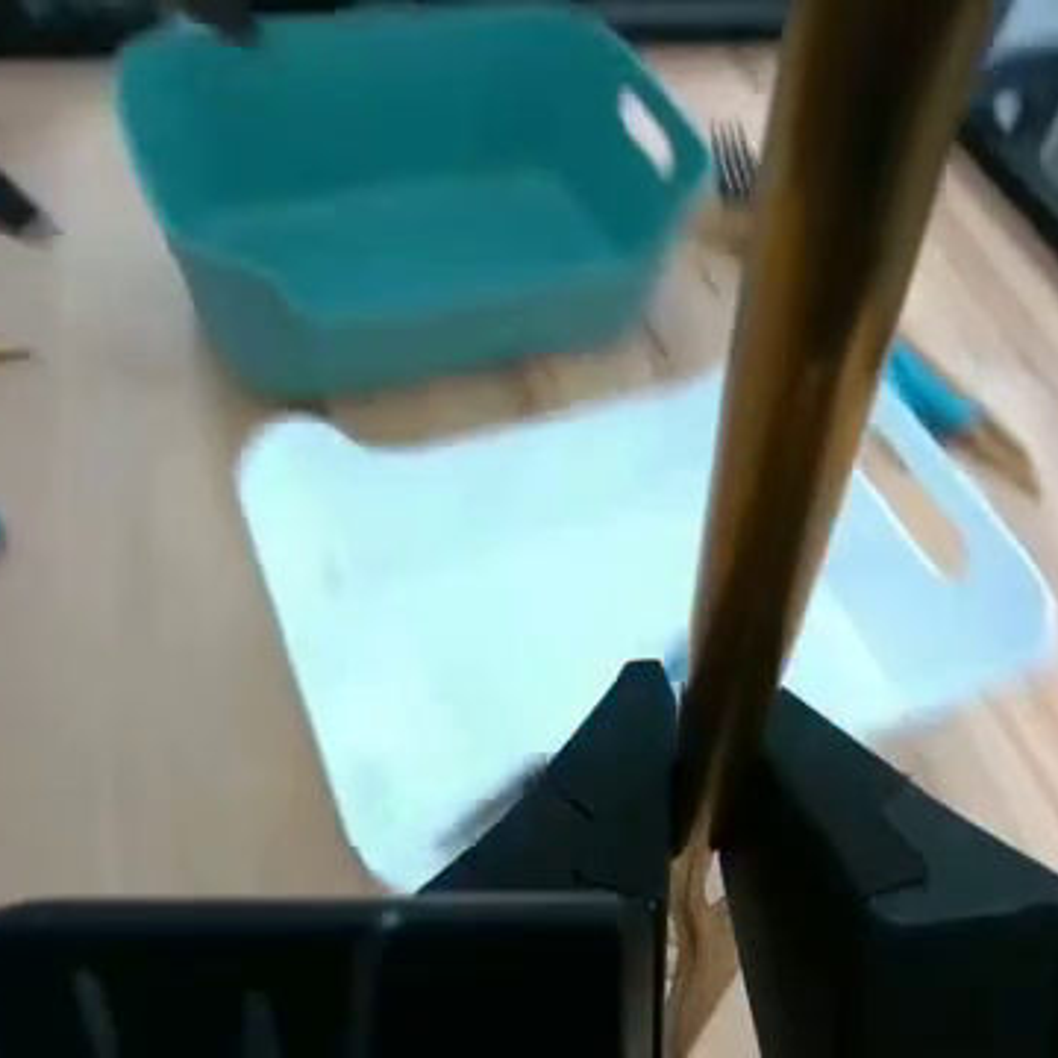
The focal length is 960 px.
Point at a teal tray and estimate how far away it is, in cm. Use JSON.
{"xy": [424, 171], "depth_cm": 44.3}
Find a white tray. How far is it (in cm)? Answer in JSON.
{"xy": [477, 562], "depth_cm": 33.4}
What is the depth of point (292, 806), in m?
0.274
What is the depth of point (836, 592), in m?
0.343
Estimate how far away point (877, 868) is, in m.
0.063
